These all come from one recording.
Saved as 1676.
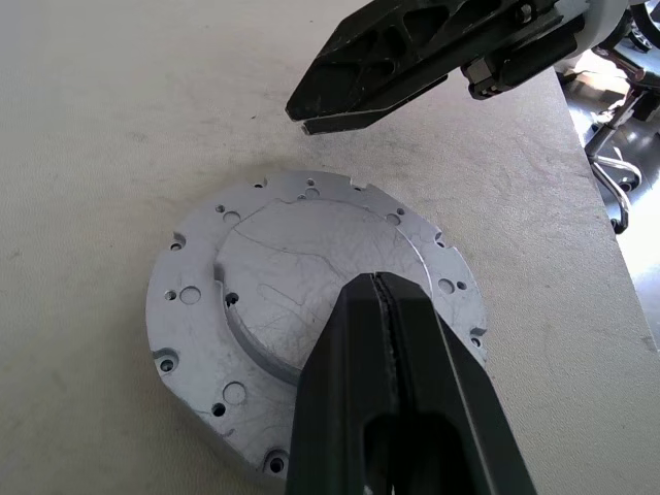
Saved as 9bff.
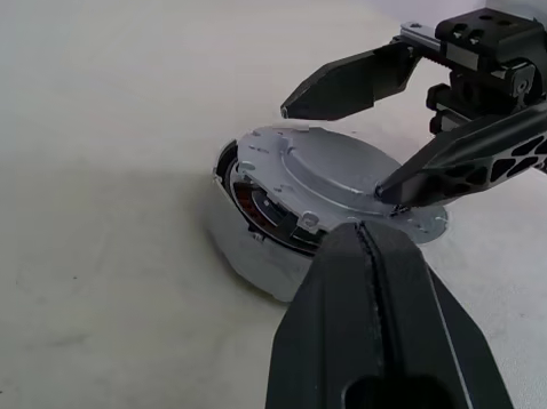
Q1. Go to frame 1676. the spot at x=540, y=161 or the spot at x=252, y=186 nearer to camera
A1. Of the spot at x=540, y=161 and the spot at x=252, y=186, the shallower in depth is the spot at x=252, y=186.

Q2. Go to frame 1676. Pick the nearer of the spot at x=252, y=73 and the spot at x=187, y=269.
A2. Of the spot at x=252, y=73 and the spot at x=187, y=269, the camera is closer to the spot at x=187, y=269.

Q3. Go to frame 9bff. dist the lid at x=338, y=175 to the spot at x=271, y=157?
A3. The actual distance between the lid at x=338, y=175 and the spot at x=271, y=157 is close to 3.1 cm.

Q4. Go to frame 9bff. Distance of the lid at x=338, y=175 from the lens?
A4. The lid at x=338, y=175 sits 18.2 cm from the camera.

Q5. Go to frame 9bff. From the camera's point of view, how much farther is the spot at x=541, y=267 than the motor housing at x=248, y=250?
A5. The extra depth of the spot at x=541, y=267 over the motor housing at x=248, y=250 is 7.8 cm.

